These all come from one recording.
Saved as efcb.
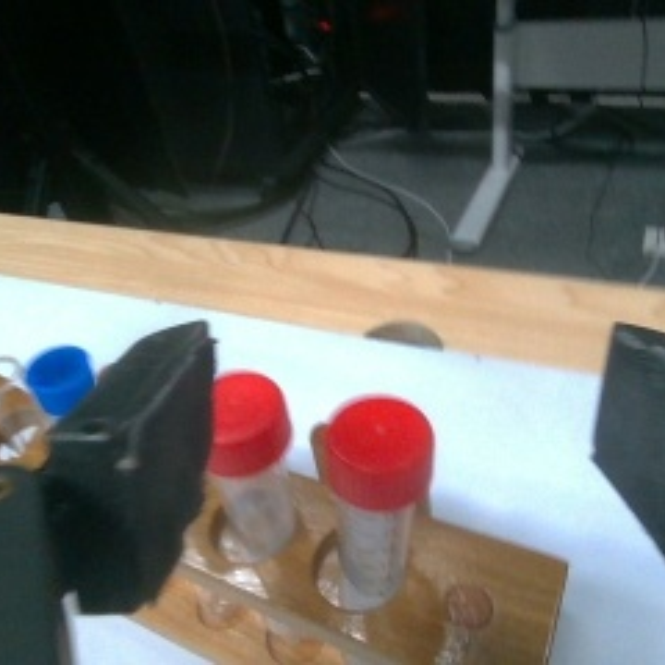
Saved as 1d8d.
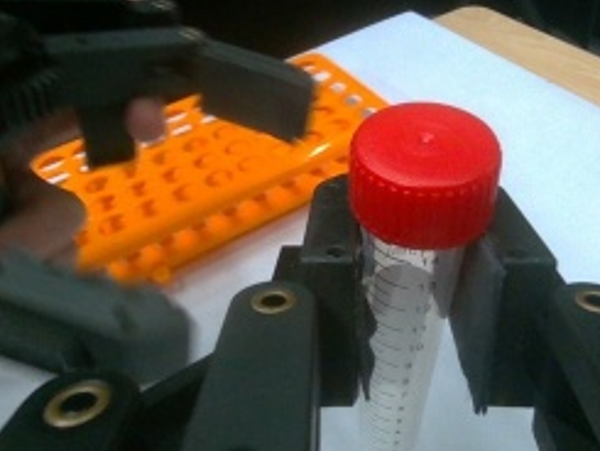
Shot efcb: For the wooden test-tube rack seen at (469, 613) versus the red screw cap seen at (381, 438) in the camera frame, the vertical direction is down.
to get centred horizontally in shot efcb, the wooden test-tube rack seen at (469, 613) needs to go left.
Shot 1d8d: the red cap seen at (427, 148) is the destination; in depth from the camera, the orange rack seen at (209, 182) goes closer
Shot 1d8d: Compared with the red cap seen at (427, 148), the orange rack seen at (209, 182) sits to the left in the photo.
